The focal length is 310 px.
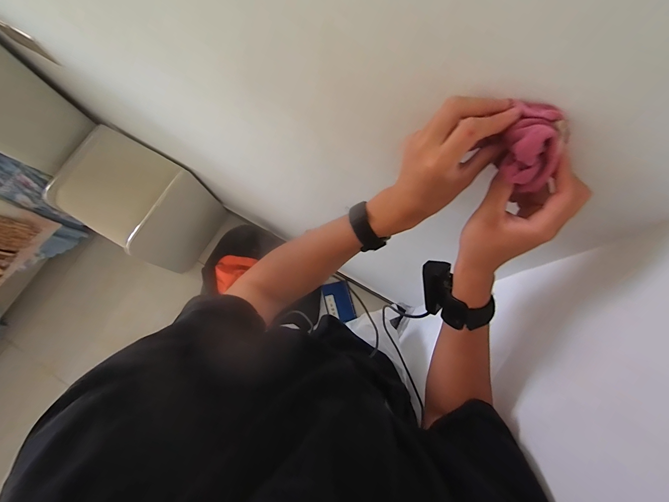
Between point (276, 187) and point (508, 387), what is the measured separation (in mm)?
1113

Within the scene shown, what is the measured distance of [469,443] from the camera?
30.6 centimetres

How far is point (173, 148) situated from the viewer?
1.217 m

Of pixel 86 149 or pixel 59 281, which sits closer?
pixel 86 149

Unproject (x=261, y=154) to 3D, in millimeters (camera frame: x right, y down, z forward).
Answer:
(-292, -387, 1231)

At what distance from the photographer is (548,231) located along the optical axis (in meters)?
0.281

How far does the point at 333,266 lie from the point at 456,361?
0.187 metres

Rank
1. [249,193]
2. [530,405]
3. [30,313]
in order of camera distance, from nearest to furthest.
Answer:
[530,405]
[249,193]
[30,313]

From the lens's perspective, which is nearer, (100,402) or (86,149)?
(100,402)

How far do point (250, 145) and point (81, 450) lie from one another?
1169 mm

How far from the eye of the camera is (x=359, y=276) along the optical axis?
4.767ft

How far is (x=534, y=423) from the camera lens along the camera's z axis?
1.139 ft

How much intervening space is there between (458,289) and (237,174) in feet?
3.753

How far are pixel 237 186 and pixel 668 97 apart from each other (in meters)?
1.269

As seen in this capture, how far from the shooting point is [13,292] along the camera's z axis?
1.488m

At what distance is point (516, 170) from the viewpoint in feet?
0.854

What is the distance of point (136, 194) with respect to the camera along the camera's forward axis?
1.457 metres

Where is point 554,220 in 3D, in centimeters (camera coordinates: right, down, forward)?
(19.5, -2.7, 27.2)

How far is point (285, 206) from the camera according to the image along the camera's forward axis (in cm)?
133.1

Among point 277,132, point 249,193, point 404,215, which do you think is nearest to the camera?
point 404,215

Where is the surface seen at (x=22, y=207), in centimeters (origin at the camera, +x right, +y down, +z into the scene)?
(-136.2, -19.0, 133.6)

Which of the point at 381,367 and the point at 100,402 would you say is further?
the point at 381,367
